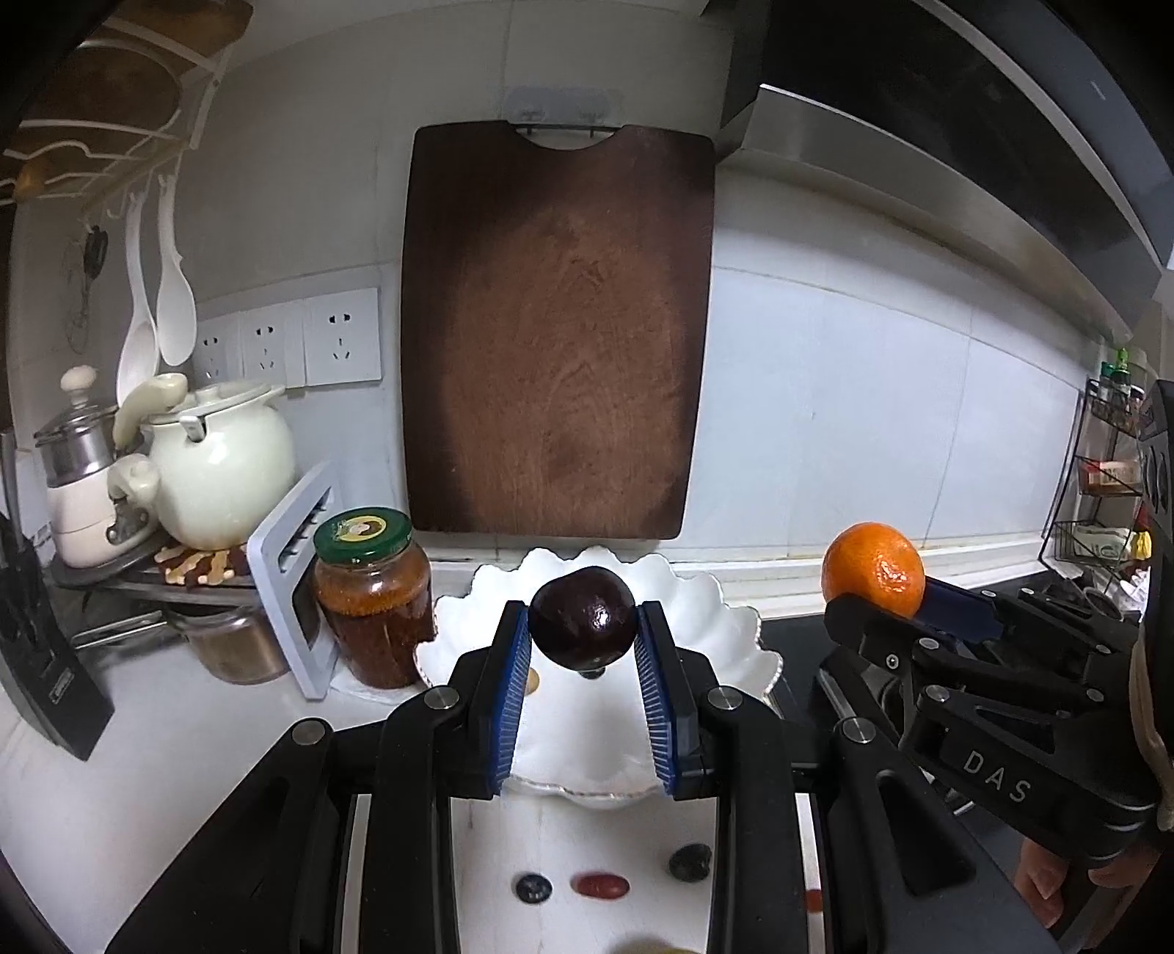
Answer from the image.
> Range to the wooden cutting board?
0.363 meters
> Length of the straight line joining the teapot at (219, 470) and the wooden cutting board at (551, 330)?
0.301 meters
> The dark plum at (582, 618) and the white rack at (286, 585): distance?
0.286 meters
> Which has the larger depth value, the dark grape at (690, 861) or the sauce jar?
the sauce jar
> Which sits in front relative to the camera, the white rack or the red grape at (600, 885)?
the red grape
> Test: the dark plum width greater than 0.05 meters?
nope
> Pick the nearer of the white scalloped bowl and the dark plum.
the dark plum
